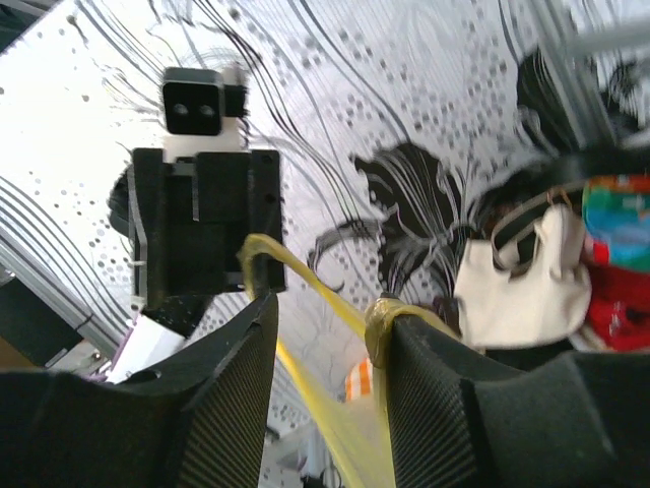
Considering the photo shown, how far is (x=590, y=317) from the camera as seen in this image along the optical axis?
56.1cm

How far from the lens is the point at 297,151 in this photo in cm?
74.1

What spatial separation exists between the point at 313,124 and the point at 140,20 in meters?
0.327

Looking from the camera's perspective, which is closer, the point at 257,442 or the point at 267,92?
the point at 257,442

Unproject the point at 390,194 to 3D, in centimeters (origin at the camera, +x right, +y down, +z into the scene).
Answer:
(12.8, -11.0, 79.1)

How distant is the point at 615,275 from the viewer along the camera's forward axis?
577mm

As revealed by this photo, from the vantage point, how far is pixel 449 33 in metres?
0.687

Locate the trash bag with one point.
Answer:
(345, 427)

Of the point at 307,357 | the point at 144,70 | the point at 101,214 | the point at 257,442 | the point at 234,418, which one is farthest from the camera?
the point at 307,357

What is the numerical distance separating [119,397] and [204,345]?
51mm

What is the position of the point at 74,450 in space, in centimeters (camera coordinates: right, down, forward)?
(-2.4, 1.9, 3.7)

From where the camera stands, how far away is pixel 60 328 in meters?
0.878

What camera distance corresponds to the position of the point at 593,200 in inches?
23.08

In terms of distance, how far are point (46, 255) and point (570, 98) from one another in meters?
1.057

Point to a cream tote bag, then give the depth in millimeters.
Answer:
[518, 285], 697 millimeters

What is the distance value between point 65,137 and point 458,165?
0.733 metres

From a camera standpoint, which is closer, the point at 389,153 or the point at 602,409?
the point at 602,409

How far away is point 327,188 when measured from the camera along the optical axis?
0.774 meters

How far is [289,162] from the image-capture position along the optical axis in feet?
2.453
